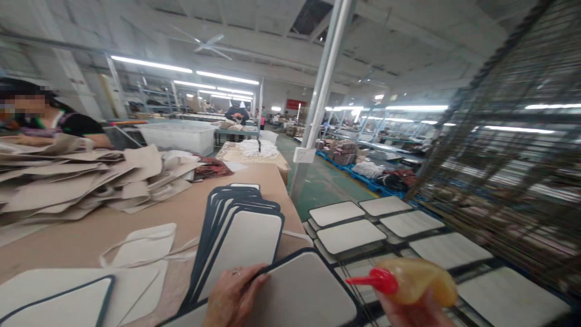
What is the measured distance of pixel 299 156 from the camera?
61.4 centimetres

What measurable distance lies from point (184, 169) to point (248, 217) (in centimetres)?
67.4

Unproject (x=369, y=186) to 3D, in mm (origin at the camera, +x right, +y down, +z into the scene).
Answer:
(1500, 526, 2747)

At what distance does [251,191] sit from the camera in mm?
511

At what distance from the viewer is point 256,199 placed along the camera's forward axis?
47.2 centimetres

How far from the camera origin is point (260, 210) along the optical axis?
0.427m

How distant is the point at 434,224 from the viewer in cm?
76.1

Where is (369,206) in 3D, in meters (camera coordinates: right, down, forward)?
(0.484, 0.340, 0.890)

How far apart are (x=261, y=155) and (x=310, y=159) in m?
1.084

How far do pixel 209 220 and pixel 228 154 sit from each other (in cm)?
124.9

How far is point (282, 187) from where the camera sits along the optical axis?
885 millimetres

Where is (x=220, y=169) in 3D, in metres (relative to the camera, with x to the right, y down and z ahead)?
(-0.516, 0.036, 1.038)

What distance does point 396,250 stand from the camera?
64.9 cm

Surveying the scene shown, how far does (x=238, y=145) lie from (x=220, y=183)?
107.1 cm

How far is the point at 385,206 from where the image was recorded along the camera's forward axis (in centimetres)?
89.4

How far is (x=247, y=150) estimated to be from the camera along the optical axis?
63.45 inches
